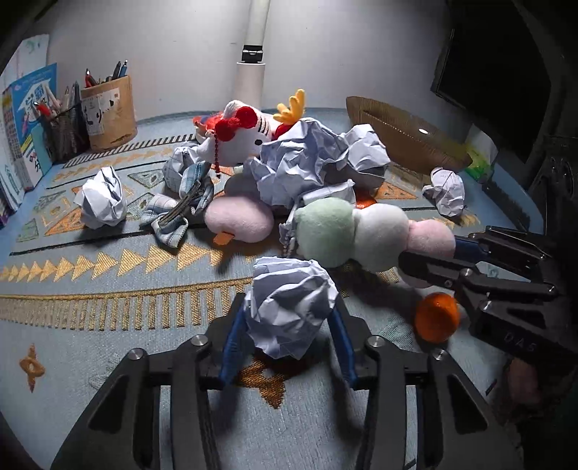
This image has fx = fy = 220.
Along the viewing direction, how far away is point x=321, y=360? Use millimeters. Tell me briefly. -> The distance between the lens and point x=321, y=360 is 122 millimeters.
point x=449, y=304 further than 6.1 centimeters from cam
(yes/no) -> yes
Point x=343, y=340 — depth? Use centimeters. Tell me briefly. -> Point x=343, y=340 appears at a camera distance of 8.2 centimeters.
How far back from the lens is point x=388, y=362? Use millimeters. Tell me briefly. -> Looking through the camera, point x=388, y=362 is about 63 millimeters away.
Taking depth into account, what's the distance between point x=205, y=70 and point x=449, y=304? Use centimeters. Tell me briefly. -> Measured point to point, point x=205, y=70 and point x=449, y=304 are 46.8 centimeters apart.
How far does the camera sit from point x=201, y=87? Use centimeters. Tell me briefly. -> The z-distance from the camera to point x=201, y=87 is 31.4 centimeters.
